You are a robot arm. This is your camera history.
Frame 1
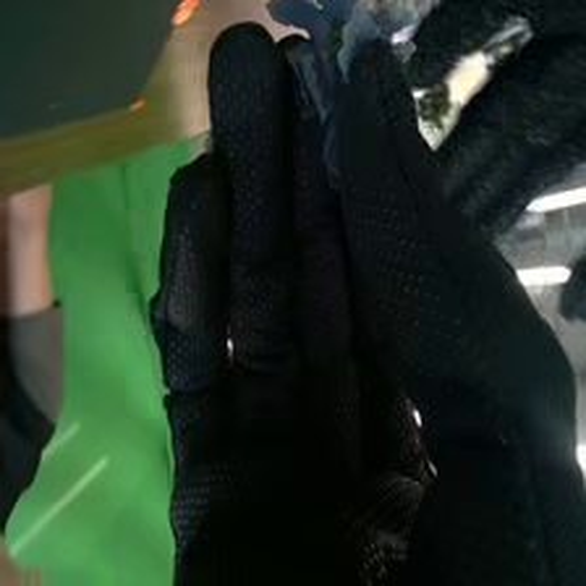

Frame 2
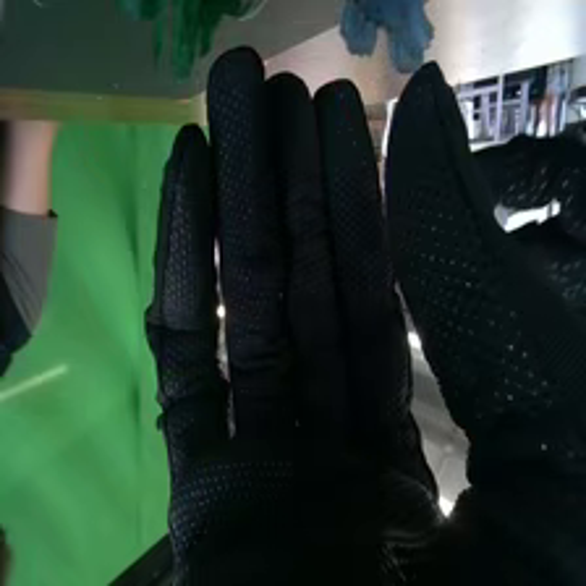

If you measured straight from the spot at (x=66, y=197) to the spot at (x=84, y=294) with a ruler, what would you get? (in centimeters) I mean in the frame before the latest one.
20.3 centimeters.
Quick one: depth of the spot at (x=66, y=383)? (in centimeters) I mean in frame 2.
106.4 centimeters.
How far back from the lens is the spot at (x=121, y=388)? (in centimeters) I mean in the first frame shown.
115.0 centimeters.
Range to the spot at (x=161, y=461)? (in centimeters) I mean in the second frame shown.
137.2 centimeters.
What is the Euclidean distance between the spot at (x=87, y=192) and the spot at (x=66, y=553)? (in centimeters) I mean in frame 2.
77.2 centimeters.
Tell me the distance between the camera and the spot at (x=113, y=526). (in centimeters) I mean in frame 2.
123.3 centimeters.
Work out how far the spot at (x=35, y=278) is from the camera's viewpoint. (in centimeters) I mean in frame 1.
64.9 centimeters.
